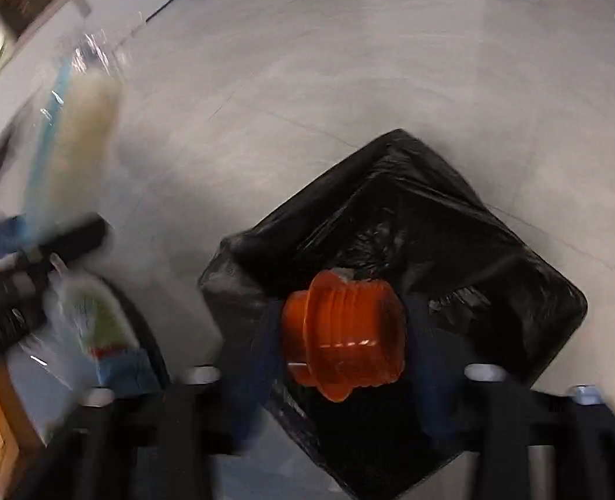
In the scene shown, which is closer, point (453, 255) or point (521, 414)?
point (521, 414)

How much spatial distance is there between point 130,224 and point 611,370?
39.97 inches

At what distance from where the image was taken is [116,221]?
79.1 centimetres

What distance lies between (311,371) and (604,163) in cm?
76.2

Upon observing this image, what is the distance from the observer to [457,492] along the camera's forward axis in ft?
1.37

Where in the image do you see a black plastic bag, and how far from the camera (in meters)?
[489,268], 0.396 meters

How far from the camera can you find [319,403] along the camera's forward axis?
36.8 cm

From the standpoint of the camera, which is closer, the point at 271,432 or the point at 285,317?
the point at 285,317

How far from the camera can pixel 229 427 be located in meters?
0.07

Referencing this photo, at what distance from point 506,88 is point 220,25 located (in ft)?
3.13

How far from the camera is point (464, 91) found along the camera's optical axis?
67.7cm

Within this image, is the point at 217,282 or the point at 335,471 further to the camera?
the point at 217,282

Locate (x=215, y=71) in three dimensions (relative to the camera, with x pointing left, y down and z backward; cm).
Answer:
(27.6, -50.6, -91.8)

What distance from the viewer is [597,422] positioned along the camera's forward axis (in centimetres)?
5.0

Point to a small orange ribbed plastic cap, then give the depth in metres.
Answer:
(344, 335), 0.100 metres

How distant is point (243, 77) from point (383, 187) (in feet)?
2.06

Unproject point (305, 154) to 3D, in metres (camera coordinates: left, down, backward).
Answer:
(0.006, -0.194, -0.711)

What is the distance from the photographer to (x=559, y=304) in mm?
317

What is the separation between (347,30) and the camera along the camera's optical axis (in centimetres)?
85.5
